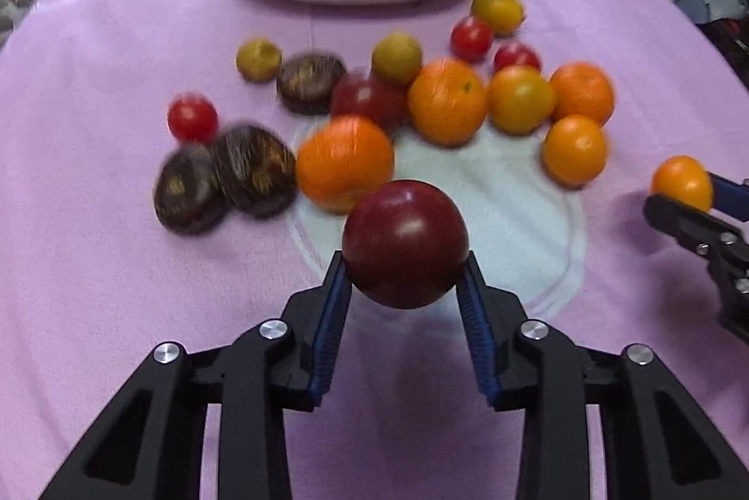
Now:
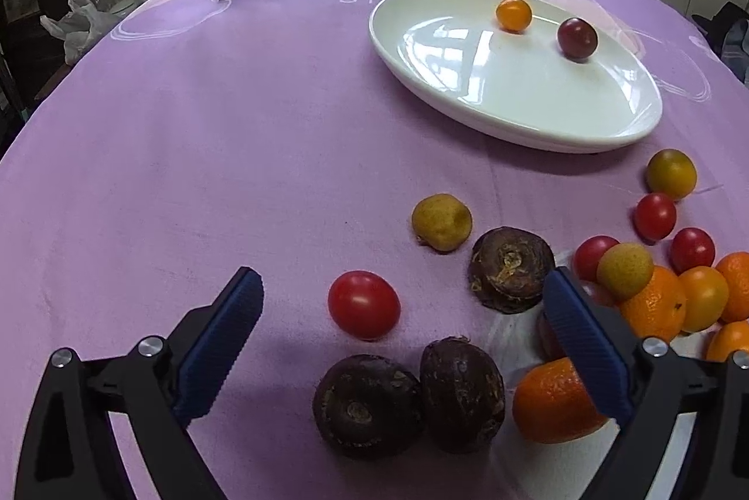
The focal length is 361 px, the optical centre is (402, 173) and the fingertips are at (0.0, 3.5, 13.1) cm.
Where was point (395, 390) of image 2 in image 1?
[199, 161]
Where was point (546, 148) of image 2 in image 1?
[365, 1]
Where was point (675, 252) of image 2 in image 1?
[493, 64]
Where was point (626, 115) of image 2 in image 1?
out of view
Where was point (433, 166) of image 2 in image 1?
[263, 30]
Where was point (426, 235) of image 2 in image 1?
[246, 70]
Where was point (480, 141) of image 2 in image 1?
[307, 8]
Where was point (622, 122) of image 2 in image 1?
out of view
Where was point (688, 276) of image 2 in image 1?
[499, 76]
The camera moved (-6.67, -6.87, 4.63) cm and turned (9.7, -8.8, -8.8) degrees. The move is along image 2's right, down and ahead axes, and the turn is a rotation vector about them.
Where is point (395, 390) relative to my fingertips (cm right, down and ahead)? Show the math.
Same point in image 1: (199, 161)
Lens distortion: too large to triangulate
Depth ~ 11.0 cm
Right of the camera ~ -0.2 cm
Down from the camera ~ 7.6 cm
Offset = (right, down, depth) - fingertips = (-0.2, 7.6, 11.0) - (0.0, 3.5, 13.1) = (-0.2, 4.1, -2.1) cm
Between the fingers? no
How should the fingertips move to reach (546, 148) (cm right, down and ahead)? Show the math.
Same point in image 1: (365, 1)
Lens distortion: too large to triangulate
Depth ~ 20.3 cm
Right of the camera ~ 8.6 cm
Down from the camera ~ -1.5 cm
Offset = (right, down, depth) - fingertips = (8.6, -1.5, 20.3) - (0.0, 3.5, 13.1) = (8.6, -5.0, 7.2) cm
Between the fingers? no
